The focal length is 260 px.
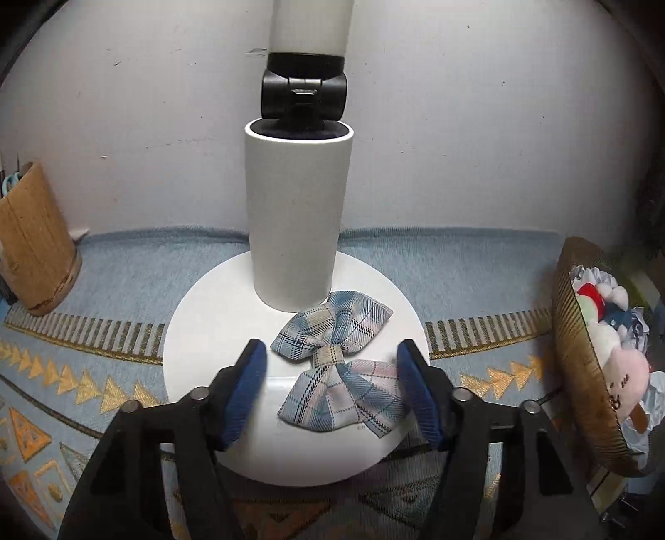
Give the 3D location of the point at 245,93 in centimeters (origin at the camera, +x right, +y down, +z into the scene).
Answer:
(-5.2, -11.3, 12.2)

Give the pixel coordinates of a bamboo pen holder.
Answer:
[33,241]

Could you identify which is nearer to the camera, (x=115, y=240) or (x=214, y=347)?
(x=214, y=347)

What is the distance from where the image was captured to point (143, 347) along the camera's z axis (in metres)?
0.13

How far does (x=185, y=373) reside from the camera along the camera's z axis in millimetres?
113

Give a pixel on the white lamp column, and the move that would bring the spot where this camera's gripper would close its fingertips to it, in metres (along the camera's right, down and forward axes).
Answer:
(295,220), offset (-0.014, -0.058, -0.026)

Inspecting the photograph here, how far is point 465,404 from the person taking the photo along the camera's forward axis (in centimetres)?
6.9

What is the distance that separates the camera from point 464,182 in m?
0.18

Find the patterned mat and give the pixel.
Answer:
[83, 374]

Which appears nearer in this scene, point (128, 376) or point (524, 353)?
point (128, 376)

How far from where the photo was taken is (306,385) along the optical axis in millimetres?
109

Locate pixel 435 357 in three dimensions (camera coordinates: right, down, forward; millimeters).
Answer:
(72, 54, 157)

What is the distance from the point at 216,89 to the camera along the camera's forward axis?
11.5 cm

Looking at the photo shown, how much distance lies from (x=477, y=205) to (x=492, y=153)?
5.3cm

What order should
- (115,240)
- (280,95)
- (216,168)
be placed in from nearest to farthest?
(280,95) → (216,168) → (115,240)

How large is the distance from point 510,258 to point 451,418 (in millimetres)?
232

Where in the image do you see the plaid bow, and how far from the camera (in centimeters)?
(337, 362), 11.6 centimeters

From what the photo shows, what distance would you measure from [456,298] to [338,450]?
0.15 metres

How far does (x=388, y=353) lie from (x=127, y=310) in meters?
0.19

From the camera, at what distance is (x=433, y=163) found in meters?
0.17

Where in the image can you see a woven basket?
(582, 353)

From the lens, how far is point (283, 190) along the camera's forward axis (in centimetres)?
9.4
